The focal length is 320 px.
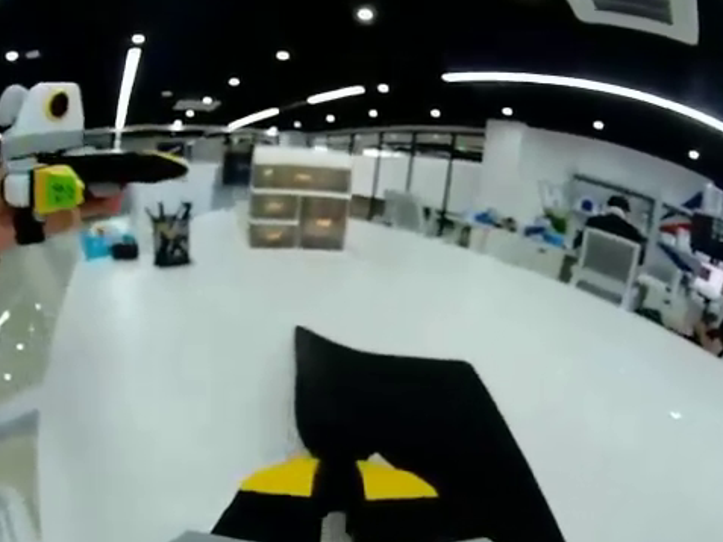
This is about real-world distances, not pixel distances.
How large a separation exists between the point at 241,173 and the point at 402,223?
4648 millimetres

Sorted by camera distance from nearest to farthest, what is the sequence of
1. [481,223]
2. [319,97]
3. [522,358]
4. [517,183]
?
[522,358], [481,223], [517,183], [319,97]

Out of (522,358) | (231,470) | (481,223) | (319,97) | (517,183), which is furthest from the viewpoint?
(319,97)

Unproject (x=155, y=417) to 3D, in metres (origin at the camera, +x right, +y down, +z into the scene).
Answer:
(-0.160, 0.109, 0.192)

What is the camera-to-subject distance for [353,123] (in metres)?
6.244

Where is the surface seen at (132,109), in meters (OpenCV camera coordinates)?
(-4.443, -3.456, 4.630)

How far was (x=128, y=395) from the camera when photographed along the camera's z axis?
0.205 meters

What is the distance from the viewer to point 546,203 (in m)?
4.402

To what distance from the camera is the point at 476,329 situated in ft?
1.433

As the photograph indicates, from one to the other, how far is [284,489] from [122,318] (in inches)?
15.00

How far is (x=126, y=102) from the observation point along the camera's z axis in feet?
13.651

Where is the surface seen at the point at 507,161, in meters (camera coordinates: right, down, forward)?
(2.362, -1.848, 4.656)

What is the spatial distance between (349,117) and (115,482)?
6.981 metres

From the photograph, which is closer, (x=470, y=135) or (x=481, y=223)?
(x=481, y=223)

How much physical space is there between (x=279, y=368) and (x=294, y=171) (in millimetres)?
504

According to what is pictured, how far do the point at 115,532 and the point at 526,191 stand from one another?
548.9 cm

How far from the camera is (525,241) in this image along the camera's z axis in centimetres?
243.3

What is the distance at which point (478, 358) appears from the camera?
1.162 feet

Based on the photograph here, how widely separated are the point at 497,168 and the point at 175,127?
20.595 ft

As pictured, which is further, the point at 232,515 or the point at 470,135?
the point at 470,135

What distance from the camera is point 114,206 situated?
21.4 centimetres

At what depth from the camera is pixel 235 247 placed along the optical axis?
721mm

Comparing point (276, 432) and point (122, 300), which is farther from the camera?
point (122, 300)
